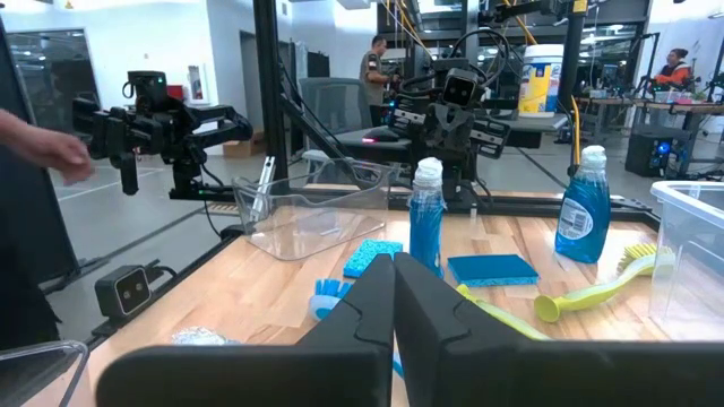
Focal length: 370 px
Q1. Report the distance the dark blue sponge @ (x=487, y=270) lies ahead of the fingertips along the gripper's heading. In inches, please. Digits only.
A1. 13.2

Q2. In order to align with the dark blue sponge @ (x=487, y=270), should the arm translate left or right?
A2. right

